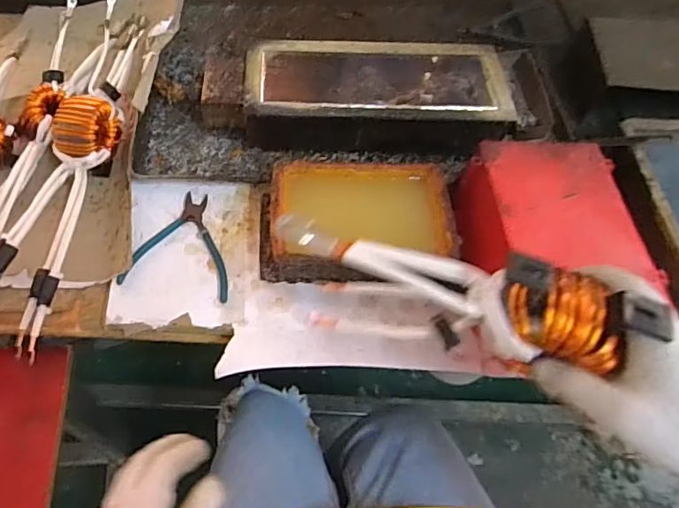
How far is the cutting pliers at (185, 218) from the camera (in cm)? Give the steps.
Edges: (115, 281), (228, 281)
True span across the view ~ 13.7 cm
Span in pixels = 228 - 115 = 113 px
Focal length ~ 510 px
Distance from the camera = focal length * true span / span in pixels = 510 * 13.7 / 113 = 61.8 cm
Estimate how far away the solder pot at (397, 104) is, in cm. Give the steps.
Edges: (243, 96), (516, 104)
True span across the view ~ 37.4 cm
Span in pixels = sqrt((516 - 243)**2 + (104 - 96)**2) = 273 px
Distance from the camera = focal length * true span / span in pixels = 510 * 37.4 / 273 = 69.9 cm
